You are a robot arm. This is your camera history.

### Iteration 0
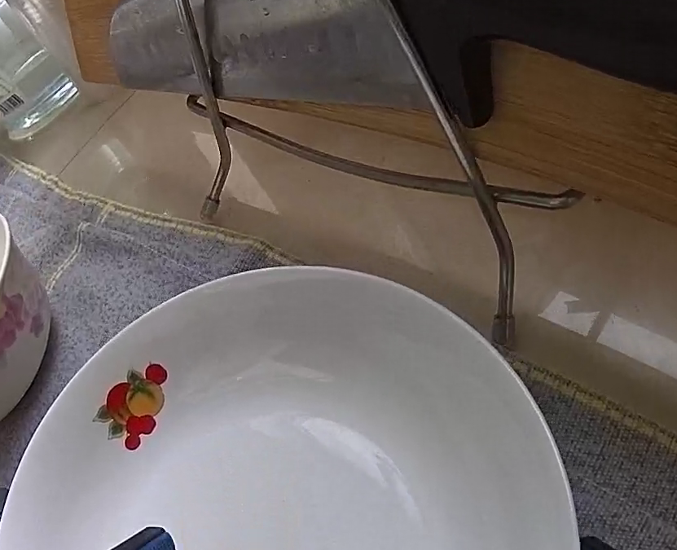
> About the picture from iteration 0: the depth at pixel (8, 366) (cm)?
21.9

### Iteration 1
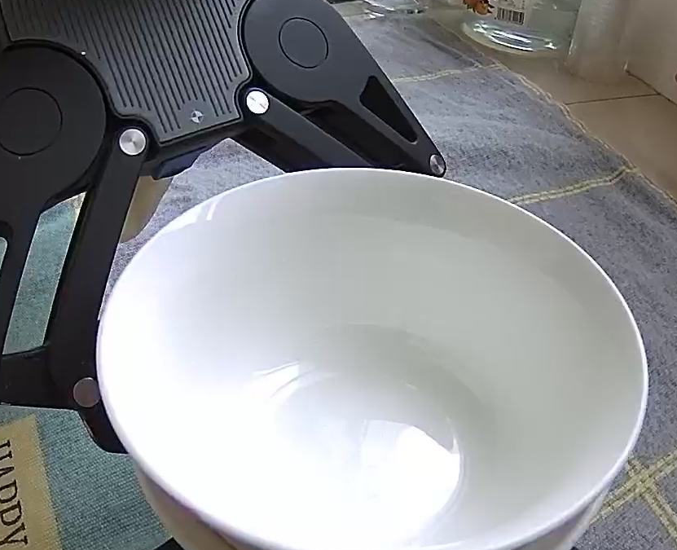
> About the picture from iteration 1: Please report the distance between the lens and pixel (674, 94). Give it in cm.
42.5

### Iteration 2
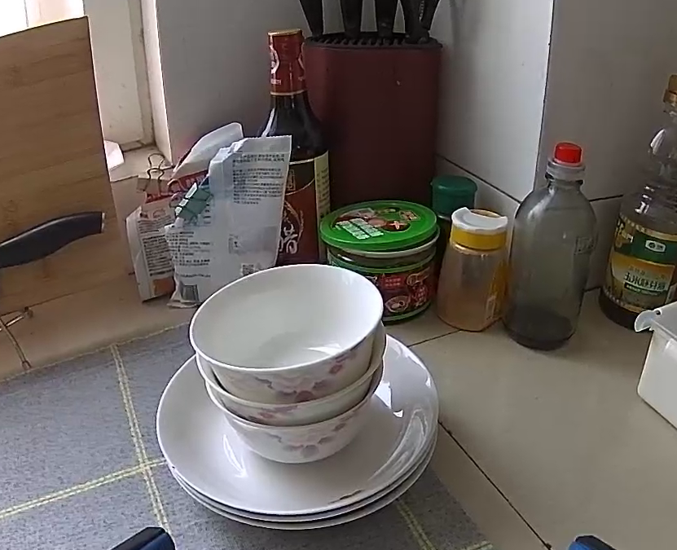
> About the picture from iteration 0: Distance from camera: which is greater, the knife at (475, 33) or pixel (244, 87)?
pixel (244, 87)
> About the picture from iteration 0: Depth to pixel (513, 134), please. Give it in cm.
14.3
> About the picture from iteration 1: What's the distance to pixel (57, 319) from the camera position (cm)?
12.8
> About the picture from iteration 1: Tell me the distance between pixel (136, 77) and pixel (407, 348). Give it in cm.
9.8
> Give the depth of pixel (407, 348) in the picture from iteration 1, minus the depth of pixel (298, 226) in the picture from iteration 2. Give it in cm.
-40.8
